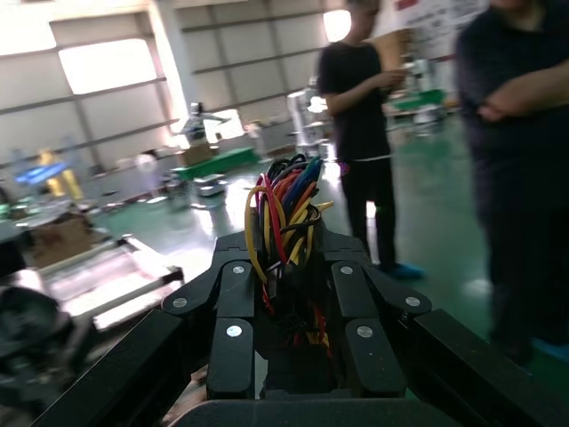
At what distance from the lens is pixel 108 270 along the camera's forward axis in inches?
55.32

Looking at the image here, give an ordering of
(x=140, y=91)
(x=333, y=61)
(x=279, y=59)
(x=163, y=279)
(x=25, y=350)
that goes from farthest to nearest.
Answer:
(x=279, y=59)
(x=140, y=91)
(x=333, y=61)
(x=163, y=279)
(x=25, y=350)

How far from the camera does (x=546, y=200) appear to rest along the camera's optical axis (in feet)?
4.26

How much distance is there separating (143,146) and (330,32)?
14.956ft

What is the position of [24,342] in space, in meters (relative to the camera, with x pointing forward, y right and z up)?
(0.331, -0.234, -0.117)

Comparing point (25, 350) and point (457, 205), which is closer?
point (25, 350)

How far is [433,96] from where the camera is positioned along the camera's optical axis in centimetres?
718.5

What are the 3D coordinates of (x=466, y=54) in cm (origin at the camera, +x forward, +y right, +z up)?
(134.7, 60.9, 53.5)

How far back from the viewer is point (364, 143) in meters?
2.27

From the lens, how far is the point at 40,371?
325 mm

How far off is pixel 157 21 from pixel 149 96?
118.6 cm

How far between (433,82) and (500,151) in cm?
635.4

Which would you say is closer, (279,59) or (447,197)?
(447,197)

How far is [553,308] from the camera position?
1596 mm

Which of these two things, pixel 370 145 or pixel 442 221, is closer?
pixel 370 145

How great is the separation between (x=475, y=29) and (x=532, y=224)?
26.63 inches

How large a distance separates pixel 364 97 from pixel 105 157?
530.5 centimetres

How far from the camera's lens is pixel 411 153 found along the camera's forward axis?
5.76 m

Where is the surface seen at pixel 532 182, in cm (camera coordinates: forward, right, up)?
(129.6, 79.6, 9.9)

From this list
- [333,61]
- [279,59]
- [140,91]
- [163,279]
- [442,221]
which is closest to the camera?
[163,279]

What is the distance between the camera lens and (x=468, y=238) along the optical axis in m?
2.88

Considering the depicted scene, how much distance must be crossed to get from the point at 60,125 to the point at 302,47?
15.721 feet

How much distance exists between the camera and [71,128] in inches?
232.90
